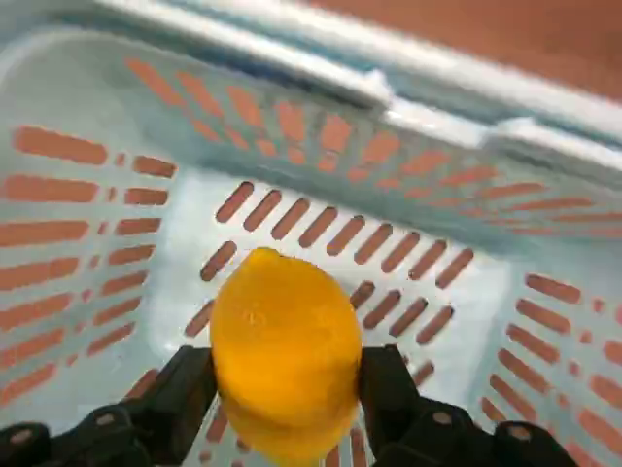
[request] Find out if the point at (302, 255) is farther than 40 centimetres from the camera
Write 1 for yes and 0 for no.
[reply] 0
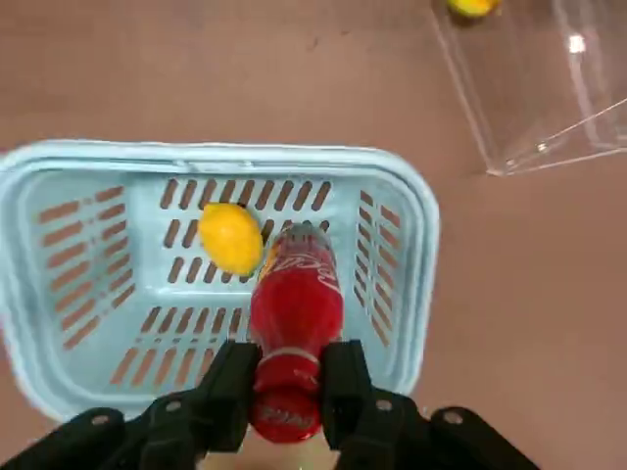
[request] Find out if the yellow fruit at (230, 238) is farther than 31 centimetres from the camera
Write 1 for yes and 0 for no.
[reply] 1
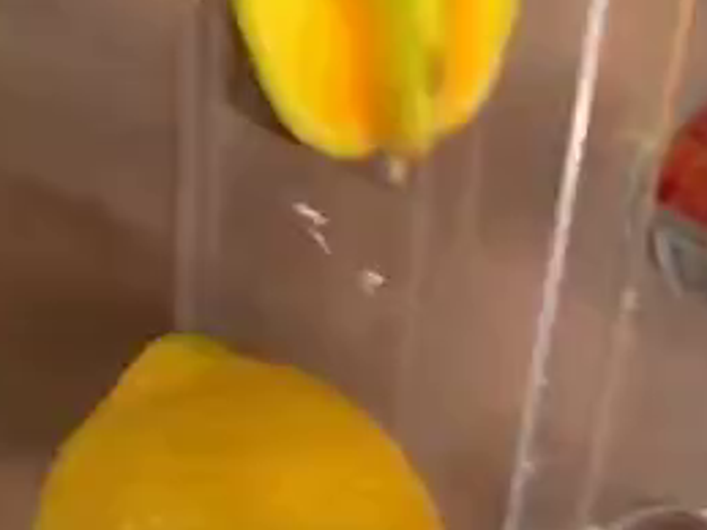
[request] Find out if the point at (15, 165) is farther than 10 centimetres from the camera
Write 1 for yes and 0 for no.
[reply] 1
